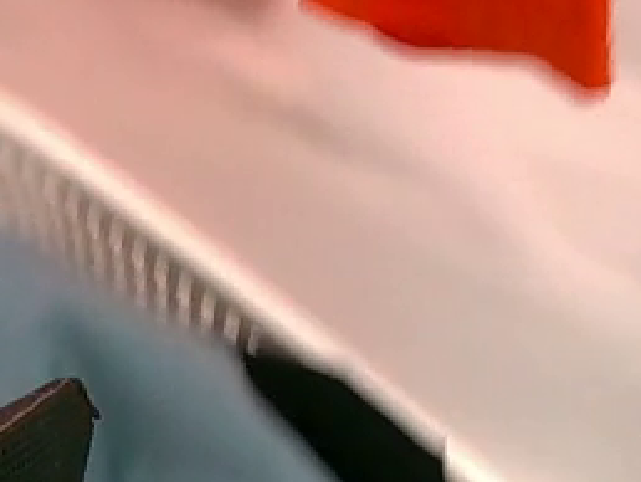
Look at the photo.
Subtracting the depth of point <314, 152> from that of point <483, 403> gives -2.6 inches.
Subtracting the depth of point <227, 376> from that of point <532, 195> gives 9.2 inches.
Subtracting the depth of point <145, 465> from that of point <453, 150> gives 9.4 inches.
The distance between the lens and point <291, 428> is 12.2 inches.
